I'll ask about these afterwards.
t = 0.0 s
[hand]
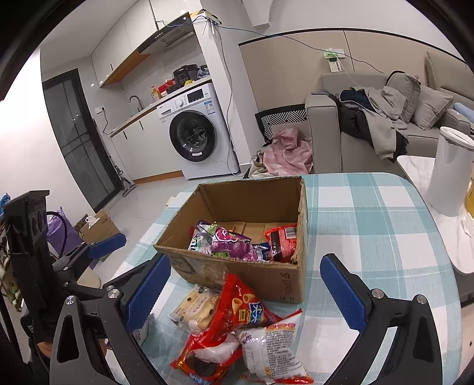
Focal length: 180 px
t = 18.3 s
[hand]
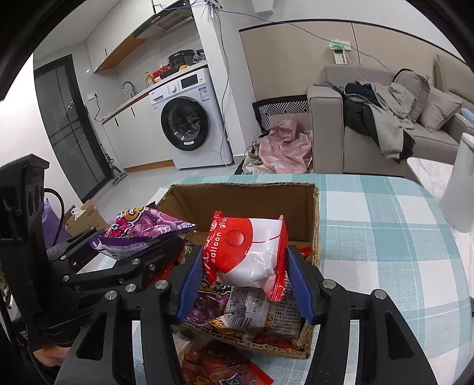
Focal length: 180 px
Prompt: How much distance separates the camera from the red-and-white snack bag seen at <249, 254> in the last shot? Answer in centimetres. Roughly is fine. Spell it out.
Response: ten centimetres

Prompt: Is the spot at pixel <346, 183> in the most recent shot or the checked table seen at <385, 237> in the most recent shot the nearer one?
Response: the checked table seen at <385, 237> in the most recent shot

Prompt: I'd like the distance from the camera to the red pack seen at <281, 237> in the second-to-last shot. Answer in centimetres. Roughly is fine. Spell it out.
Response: twenty-seven centimetres

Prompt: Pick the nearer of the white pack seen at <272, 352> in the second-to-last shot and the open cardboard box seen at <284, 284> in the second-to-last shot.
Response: the white pack

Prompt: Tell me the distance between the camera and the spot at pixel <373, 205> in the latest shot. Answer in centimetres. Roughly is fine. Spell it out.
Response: twenty-seven centimetres

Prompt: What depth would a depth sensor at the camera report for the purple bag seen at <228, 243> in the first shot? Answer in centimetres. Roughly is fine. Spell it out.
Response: twenty-two centimetres

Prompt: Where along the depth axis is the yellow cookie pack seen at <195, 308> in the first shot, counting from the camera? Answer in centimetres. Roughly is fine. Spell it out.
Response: twenty-two centimetres

